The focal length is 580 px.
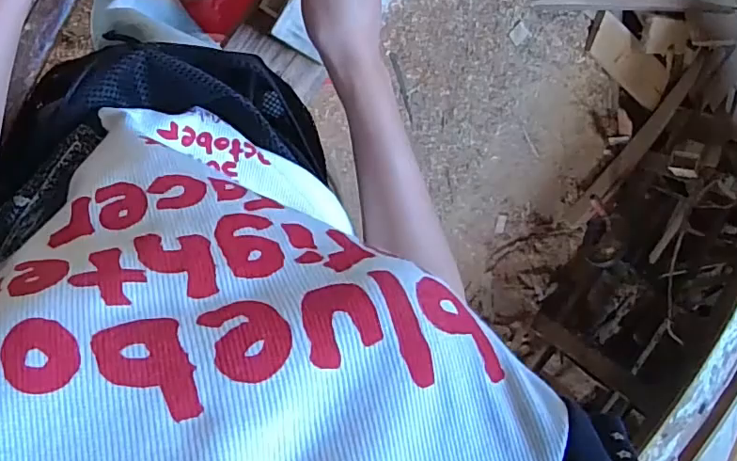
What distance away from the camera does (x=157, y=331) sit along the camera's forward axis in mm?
175

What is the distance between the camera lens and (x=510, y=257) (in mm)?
1734

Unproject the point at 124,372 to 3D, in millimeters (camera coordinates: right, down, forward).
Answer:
(-72, 45, 162)

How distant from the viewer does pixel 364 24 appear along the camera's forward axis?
373 mm

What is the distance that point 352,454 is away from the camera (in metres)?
0.179

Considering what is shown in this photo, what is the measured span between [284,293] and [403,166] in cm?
21.2

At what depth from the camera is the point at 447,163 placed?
152.0cm

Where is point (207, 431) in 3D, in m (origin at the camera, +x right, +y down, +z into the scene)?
(-0.046, 0.062, 0.164)

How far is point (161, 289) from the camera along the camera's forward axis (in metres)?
0.189

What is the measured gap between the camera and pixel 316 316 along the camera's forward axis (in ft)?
0.650

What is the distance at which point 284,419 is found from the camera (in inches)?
6.91

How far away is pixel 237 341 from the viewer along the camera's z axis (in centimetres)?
18.3

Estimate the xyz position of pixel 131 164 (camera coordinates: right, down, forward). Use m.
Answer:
(-0.107, -0.030, 0.246)
